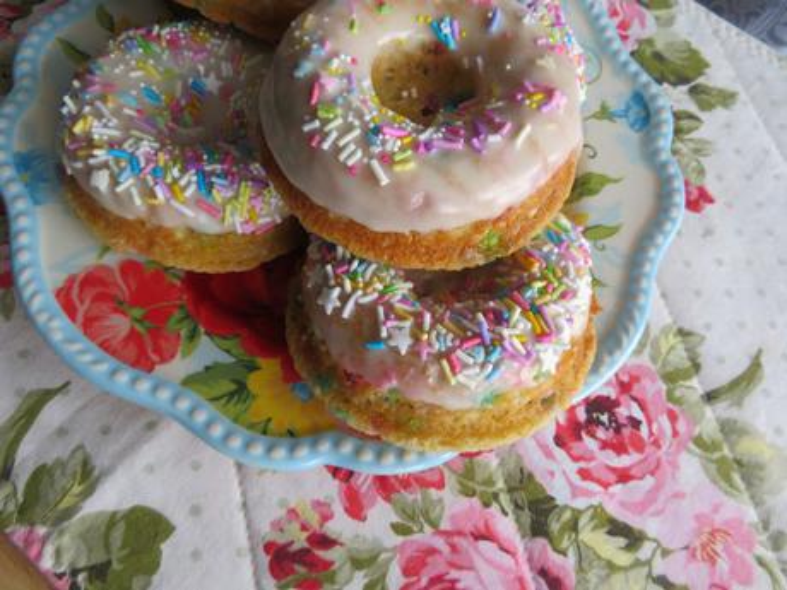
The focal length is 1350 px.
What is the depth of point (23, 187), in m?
0.38
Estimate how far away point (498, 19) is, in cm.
35.8
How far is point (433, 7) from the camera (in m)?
0.36
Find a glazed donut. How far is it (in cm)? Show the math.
Location: (445, 339)
Edge pixels: (291, 349), (589, 325)
Size in the image = sqrt((589 - 291)**2 + (349 - 325)**2) = 299 px
Physical size ~ 7.8 cm
Distance = focal length * physical size / size in the image = 1350 * 7.8 / 299 = 35.2 cm
